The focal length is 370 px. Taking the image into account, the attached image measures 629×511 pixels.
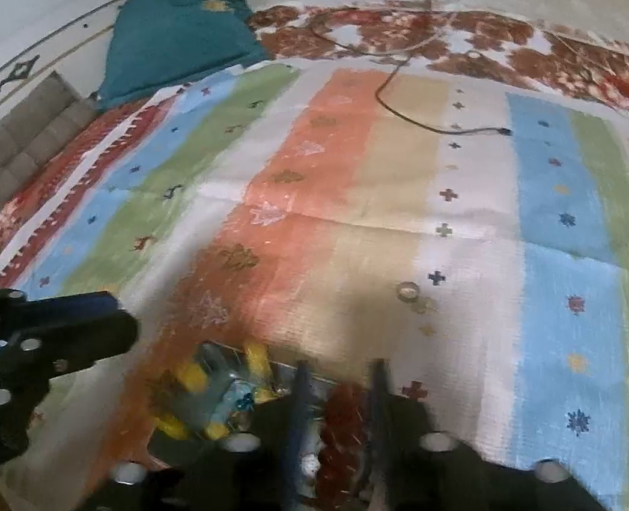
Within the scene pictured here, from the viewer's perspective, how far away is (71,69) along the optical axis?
2.539 ft

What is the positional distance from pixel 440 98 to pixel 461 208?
0.274 metres

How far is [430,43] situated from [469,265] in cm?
62.3

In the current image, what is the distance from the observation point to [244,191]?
1.437ft

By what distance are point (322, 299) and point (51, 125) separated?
2.554 feet

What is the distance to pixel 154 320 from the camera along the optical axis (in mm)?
326

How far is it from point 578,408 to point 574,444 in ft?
0.106

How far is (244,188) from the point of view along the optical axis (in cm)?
44.1

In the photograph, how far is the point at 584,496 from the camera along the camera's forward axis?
0.049 m

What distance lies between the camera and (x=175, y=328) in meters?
0.317

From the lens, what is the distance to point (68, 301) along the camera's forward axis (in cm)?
12.9

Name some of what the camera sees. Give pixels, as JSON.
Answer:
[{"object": "red bead bracelet", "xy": [343, 427]}]

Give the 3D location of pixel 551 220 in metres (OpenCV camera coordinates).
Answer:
(0.261, -0.045, 0.348)

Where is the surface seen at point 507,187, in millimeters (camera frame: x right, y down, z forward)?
(227, -85, 392)

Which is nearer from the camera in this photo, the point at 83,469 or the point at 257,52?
the point at 83,469

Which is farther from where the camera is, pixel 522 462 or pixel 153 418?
pixel 153 418

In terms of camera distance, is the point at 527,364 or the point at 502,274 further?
the point at 502,274

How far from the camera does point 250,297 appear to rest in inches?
13.19
